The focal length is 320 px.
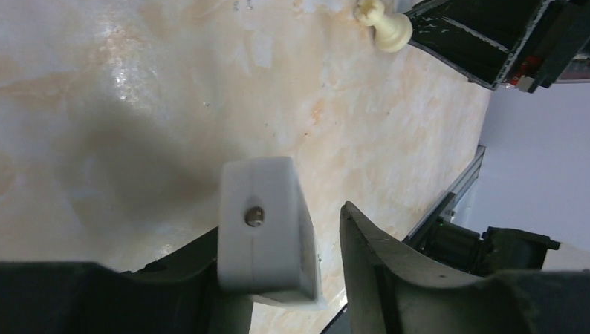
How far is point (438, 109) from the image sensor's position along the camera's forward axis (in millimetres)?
364

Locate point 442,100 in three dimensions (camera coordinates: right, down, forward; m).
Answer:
(0.170, -0.077, 0.367)

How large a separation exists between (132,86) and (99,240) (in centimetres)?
5.5

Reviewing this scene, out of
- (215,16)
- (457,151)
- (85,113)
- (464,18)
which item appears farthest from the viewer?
(457,151)

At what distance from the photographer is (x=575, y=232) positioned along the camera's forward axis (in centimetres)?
61.8

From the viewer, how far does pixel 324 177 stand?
0.22 meters

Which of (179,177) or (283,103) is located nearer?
(179,177)

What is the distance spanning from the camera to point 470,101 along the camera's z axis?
0.47 meters

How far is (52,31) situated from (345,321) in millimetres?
326

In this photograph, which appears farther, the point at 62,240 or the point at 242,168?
the point at 62,240

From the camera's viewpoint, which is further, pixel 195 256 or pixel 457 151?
pixel 457 151

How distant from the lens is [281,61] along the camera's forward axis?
155 millimetres

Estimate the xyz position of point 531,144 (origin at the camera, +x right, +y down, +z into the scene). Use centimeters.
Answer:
(46.5, -4.4, 61.9)

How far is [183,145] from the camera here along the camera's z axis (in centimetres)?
12.7

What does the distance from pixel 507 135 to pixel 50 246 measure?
0.75 metres

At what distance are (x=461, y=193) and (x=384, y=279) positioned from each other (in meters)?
0.61

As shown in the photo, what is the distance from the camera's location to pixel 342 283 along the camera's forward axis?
0.963 feet

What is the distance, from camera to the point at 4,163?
87 mm

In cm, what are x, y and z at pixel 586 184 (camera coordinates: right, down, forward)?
(54.0, 3.2, 58.0)

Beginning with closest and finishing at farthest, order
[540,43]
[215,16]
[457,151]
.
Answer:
[215,16], [540,43], [457,151]

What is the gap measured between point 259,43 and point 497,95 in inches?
25.57

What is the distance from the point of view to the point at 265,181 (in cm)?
8.0

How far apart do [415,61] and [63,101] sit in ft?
0.86
